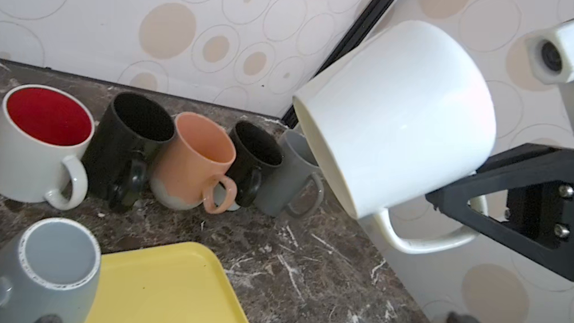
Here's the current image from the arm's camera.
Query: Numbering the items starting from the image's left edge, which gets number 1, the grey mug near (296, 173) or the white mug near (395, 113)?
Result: The grey mug.
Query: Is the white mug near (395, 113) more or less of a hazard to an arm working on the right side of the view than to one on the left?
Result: More.
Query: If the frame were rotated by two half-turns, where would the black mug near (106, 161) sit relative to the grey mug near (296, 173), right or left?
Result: Left.
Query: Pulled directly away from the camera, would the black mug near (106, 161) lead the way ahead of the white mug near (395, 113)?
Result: Yes.
